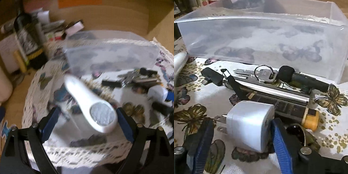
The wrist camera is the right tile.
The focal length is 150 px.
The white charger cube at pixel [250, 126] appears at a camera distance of 4.1 inches.
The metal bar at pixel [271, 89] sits 6.4 inches from the camera.
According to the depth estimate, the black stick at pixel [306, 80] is 6.5 inches from the camera.
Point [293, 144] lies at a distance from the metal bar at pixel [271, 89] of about 3.4 inches.
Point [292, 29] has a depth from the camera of 6.2 inches.
